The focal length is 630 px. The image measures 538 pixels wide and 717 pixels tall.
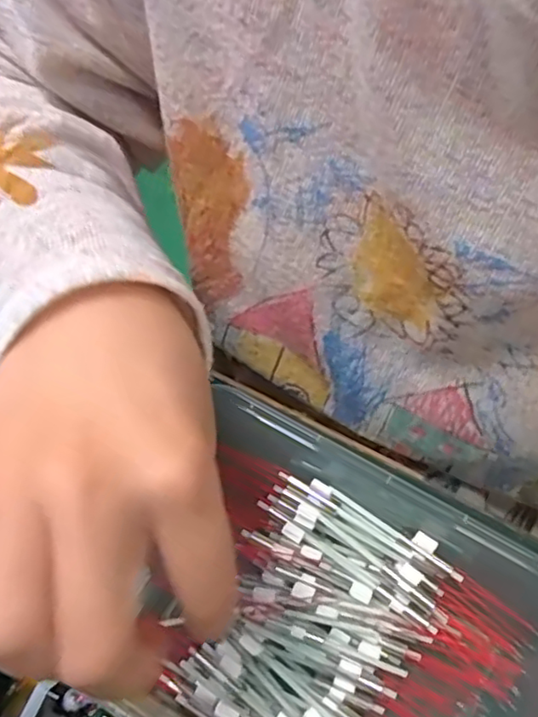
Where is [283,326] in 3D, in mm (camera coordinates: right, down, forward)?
(7, -13, 277)

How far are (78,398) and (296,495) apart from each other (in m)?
0.103

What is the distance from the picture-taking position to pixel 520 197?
18.6 cm

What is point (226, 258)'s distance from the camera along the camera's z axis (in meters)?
0.276

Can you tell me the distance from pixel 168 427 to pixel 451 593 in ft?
0.443

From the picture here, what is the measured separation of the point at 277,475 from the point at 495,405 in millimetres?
88

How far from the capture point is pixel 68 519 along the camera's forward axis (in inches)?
5.90

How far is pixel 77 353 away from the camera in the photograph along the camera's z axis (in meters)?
0.181

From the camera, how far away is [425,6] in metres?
0.176

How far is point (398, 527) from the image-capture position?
0.765 feet

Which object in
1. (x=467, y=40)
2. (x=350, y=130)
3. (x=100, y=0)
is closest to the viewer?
(x=467, y=40)

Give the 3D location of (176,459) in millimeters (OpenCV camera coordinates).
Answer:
(-23, 26, 159)

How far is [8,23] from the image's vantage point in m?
0.265

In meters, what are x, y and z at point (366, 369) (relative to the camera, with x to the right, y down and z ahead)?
(0.041, 0.005, 0.261)

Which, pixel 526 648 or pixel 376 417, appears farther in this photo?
pixel 376 417

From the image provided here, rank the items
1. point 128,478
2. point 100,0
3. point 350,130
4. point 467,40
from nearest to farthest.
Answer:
point 128,478
point 467,40
point 350,130
point 100,0

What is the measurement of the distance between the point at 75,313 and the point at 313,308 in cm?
10.1

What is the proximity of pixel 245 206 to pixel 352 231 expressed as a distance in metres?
0.048

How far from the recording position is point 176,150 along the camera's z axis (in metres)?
0.253

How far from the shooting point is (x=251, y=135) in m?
0.231

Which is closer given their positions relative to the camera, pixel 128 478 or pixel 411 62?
pixel 128 478

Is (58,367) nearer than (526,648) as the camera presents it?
Yes
